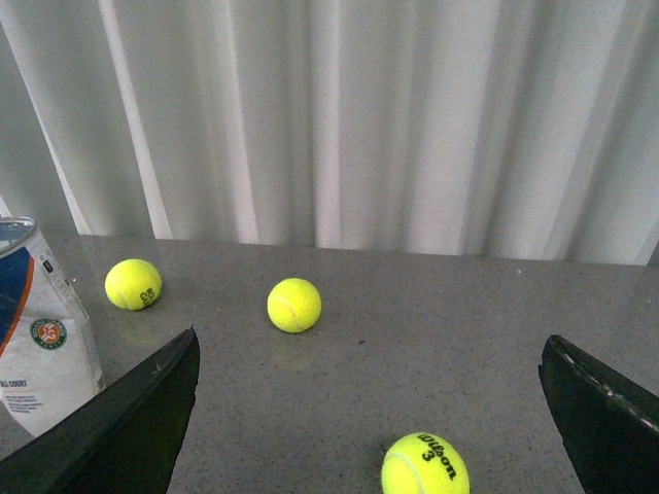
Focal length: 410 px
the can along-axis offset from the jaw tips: 161 millimetres
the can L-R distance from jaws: 237 millimetres to the left
